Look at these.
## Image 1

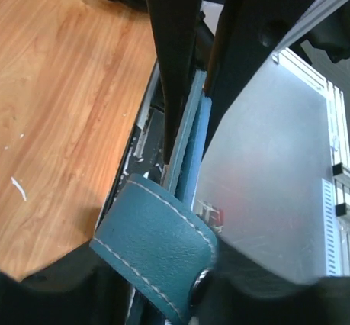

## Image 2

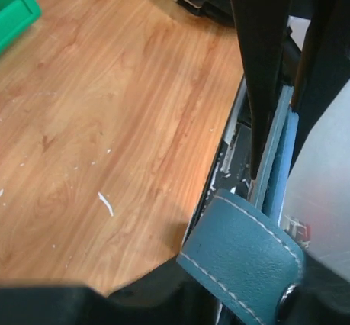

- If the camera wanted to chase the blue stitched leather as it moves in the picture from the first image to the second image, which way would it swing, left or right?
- Right.
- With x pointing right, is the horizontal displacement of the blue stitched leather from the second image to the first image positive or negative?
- Negative.
